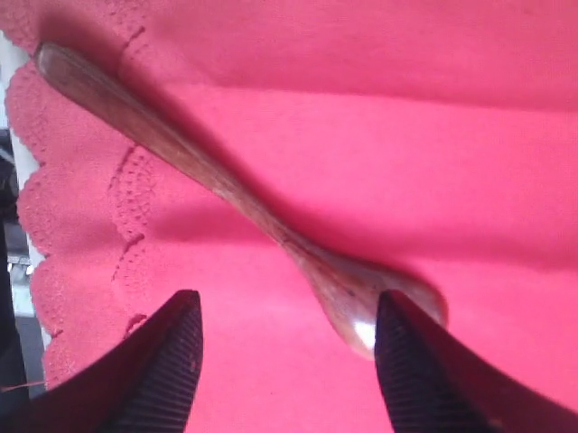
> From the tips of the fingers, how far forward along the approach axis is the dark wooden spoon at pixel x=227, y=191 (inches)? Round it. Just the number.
2
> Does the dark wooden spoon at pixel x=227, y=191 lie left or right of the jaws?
left
